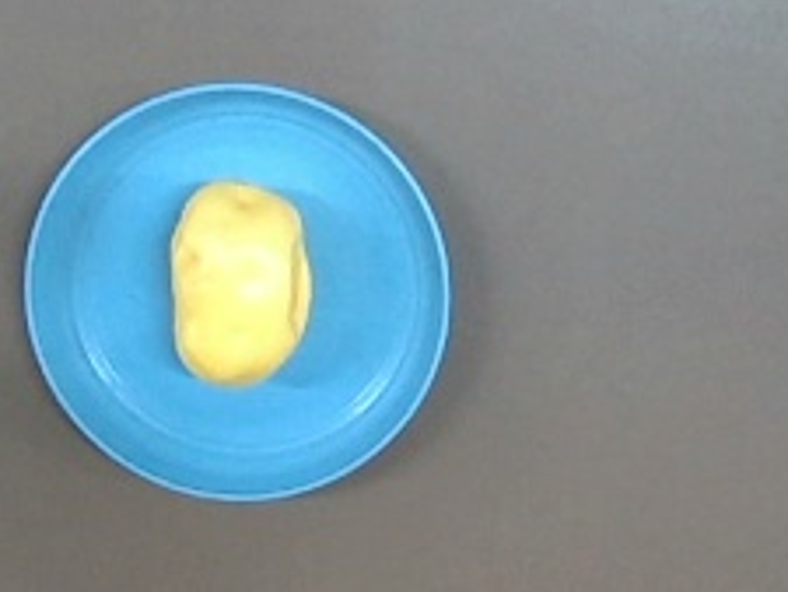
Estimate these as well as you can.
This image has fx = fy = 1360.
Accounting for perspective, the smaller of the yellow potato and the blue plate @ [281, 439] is the yellow potato.
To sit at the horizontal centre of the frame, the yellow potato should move right.
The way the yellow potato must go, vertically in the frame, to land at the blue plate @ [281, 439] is down.
